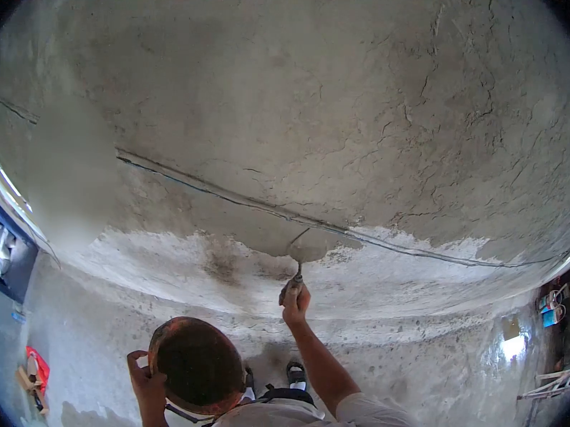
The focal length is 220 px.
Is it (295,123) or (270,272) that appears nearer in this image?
(295,123)

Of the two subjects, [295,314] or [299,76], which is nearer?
[299,76]

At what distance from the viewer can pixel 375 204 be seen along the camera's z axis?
1.209 ft

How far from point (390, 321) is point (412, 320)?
0.592 ft

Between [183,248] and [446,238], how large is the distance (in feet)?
2.275

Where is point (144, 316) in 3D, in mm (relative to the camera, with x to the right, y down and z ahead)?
(-1003, 737, 1215)

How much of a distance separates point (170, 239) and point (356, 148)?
1.666 feet

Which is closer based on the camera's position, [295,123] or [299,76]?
[299,76]

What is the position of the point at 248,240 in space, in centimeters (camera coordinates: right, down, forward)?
(-8.3, 6.0, 49.5)

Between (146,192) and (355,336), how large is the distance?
1.453m

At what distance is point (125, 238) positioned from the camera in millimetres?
574

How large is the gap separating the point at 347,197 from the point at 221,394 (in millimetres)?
563

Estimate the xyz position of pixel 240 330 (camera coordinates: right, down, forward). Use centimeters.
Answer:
(-28.5, 75.5, 125.7)

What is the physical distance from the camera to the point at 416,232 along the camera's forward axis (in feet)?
1.377

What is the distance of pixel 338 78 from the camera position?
8.16 inches

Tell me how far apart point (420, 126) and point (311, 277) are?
527mm

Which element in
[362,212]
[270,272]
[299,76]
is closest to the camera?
[299,76]

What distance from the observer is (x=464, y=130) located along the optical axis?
21.4 centimetres

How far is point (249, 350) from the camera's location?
1.240 meters

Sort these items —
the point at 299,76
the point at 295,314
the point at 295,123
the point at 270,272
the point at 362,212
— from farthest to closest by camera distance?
1. the point at 270,272
2. the point at 295,314
3. the point at 362,212
4. the point at 295,123
5. the point at 299,76

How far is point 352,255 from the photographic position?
0.519 metres

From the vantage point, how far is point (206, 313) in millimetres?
1261

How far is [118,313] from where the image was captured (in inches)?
44.99
